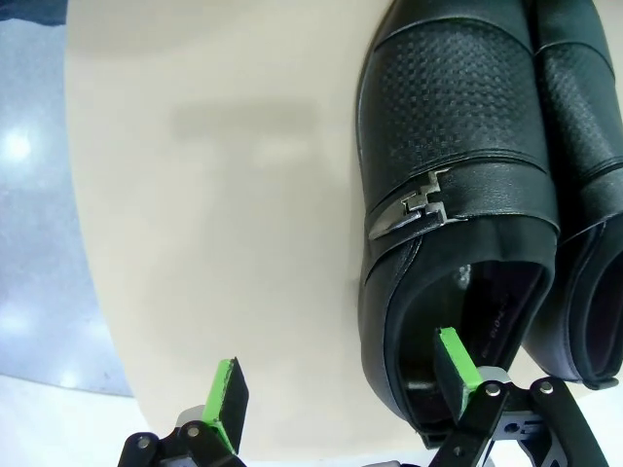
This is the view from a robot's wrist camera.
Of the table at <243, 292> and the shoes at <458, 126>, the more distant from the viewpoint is the table.
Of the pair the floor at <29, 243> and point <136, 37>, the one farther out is the floor at <29, 243>.
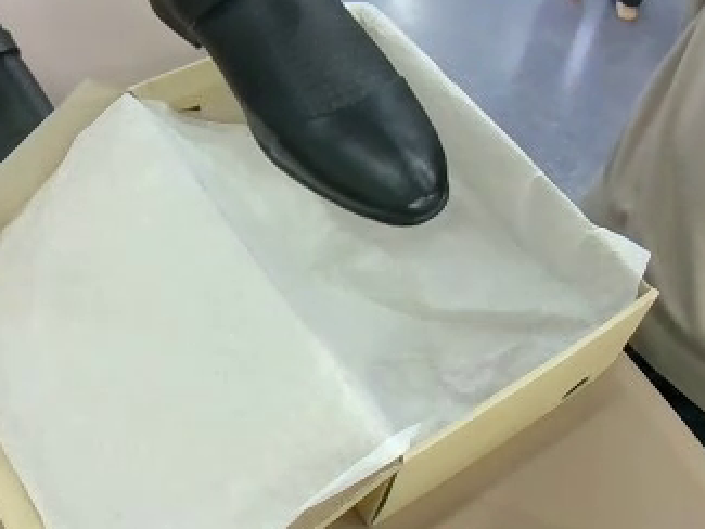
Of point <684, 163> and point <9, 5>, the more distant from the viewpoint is point <9, 5>.
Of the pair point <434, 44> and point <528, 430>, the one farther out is point <434, 44>.
